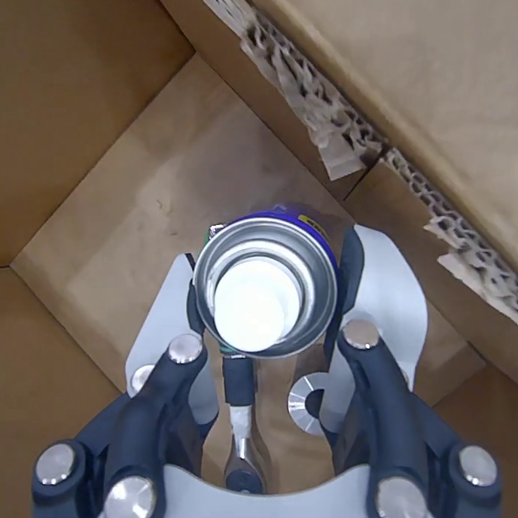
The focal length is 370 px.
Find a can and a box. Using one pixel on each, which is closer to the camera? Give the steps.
Can: pixel (266, 272), depth: about 9.7 cm
Box: pixel (62, 70), depth: about 18.3 cm
Comparison: 9.7 < 18.3
Answer: can
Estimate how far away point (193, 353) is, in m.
0.088
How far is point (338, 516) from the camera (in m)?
0.055
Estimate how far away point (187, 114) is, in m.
0.257
